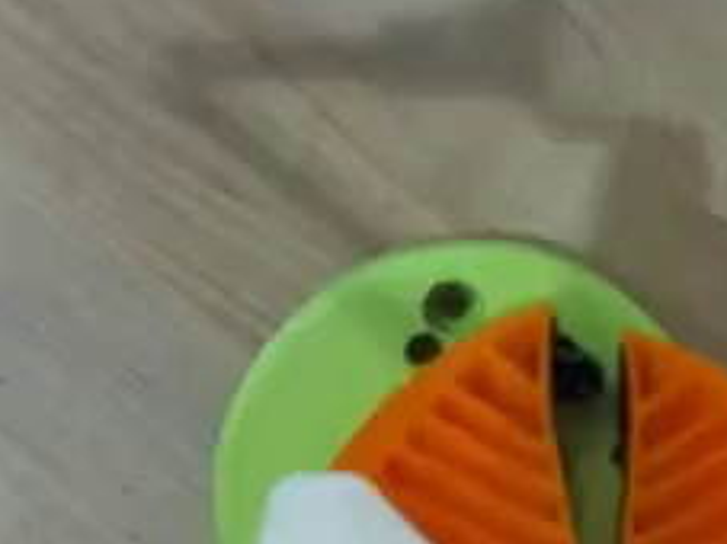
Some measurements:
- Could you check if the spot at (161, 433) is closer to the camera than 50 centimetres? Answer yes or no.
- yes
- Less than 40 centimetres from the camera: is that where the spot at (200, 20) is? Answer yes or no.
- yes
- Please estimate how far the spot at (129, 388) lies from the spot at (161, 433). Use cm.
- about 1.1 centimetres
